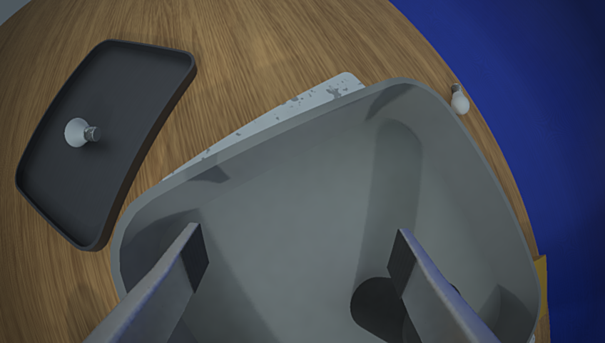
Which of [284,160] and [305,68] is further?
[305,68]

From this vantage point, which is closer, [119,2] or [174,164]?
[174,164]

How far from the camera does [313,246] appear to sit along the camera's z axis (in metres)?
0.152

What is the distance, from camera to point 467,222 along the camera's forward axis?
0.180 m

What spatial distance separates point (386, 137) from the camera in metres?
0.193

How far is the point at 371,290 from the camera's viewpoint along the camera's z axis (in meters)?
0.126

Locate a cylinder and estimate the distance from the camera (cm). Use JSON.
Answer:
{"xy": [383, 311], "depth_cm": 10.0}

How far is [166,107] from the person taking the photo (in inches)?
6.32

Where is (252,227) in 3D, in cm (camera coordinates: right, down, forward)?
(-3.2, 3.7, 14.9)

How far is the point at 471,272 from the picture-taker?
163 millimetres

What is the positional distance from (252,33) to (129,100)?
5.53 inches

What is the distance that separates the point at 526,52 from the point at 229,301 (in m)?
0.618

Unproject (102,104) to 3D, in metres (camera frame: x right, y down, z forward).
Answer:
(-0.186, -0.062, 0.158)

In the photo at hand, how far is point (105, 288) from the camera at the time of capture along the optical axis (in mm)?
115

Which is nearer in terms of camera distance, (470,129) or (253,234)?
(253,234)

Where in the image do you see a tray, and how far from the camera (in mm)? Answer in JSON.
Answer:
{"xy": [123, 115], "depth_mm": 159}

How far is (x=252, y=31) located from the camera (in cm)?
21.9

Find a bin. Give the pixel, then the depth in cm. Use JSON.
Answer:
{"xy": [334, 221], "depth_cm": 16.0}

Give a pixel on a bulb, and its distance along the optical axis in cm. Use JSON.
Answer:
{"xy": [80, 132], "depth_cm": 12.8}

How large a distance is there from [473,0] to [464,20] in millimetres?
59

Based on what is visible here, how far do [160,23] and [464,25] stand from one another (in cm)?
61.0
